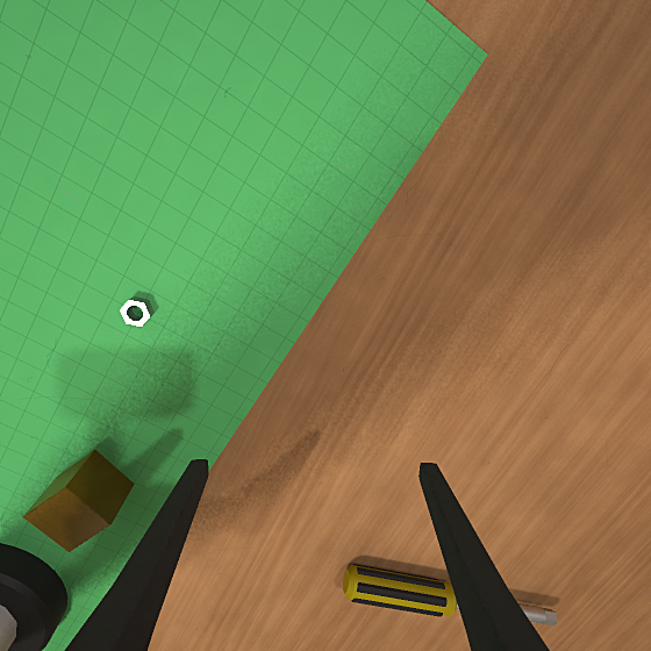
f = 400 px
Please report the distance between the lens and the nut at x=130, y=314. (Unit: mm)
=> Approximately 205mm.
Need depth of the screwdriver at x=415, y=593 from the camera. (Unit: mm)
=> Approximately 263mm.
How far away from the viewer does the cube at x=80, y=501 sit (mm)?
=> Approximately 207mm.
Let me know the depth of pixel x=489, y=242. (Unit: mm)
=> Approximately 206mm.
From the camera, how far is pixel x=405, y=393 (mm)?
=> Approximately 233mm.
